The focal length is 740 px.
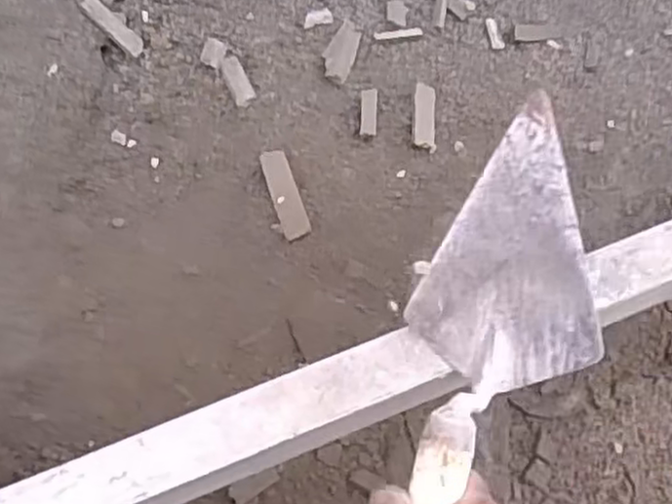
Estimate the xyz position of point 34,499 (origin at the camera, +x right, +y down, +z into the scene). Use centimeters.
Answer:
(-19.3, 15.8, 46.3)

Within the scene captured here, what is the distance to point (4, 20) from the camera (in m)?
0.879

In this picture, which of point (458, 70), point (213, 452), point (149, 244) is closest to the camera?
point (213, 452)

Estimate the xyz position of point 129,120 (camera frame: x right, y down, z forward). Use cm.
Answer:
(-25.1, -15.9, 90.7)

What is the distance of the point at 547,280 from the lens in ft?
1.551

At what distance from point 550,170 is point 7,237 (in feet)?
1.961

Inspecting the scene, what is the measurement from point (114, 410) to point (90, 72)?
0.425m

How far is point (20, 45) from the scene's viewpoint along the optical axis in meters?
0.879

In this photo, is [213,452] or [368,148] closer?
[213,452]

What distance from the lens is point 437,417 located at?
437 mm

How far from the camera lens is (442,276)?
504 millimetres

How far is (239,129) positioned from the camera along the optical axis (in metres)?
0.891

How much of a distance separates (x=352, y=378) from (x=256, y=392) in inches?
2.59

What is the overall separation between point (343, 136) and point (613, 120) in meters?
0.340

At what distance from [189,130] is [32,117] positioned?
0.178 m

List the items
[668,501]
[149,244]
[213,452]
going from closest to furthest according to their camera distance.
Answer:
[213,452] → [668,501] → [149,244]

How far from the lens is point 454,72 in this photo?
947mm

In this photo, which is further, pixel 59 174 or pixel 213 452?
pixel 59 174

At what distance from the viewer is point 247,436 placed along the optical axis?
1.569 ft

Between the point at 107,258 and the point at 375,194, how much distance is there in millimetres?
312

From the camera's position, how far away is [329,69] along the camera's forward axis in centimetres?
92.1

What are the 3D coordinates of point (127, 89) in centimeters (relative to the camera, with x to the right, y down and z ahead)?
(-25.8, -20.0, 92.5)

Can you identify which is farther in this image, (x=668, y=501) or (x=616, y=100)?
(x=616, y=100)
